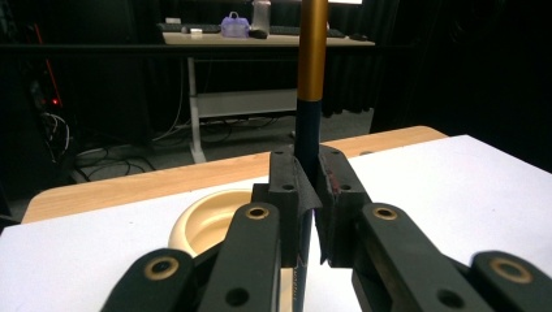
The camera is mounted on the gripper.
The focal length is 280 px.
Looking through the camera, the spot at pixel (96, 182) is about 0.43 m away.
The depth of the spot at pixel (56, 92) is 1.49 m.
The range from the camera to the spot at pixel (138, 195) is 0.41 m.
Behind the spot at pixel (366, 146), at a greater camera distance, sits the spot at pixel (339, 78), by 1.73 m.
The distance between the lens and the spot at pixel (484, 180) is 0.46 m.
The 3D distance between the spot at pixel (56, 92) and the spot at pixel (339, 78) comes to 1.90 m.
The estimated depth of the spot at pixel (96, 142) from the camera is 1.76 m.
